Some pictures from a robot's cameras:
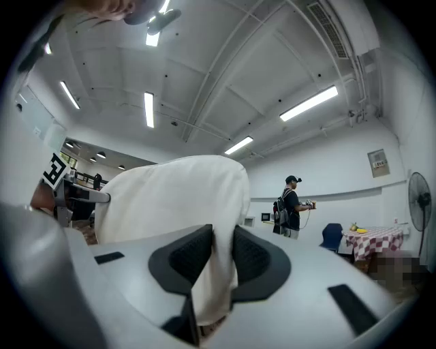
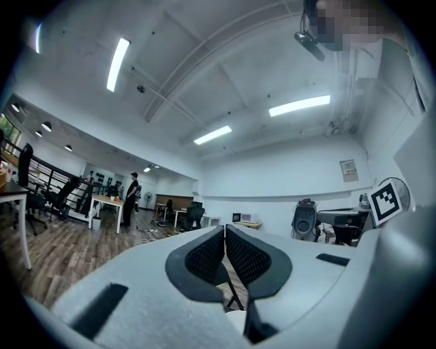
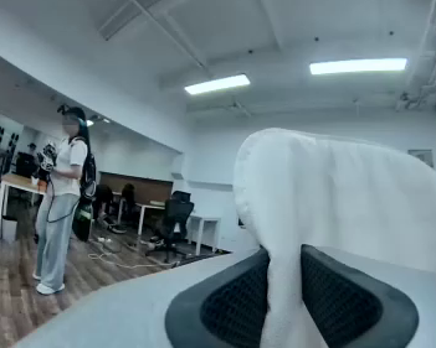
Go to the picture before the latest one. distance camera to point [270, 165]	2.81 metres.
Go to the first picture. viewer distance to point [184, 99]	2.37 metres.
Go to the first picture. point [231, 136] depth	3.50 metres.
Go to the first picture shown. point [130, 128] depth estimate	2.98 metres.
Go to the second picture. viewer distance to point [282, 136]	2.49 metres.
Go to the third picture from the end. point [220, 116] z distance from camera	2.73 metres.
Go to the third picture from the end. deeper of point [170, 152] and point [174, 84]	Point [170, 152].
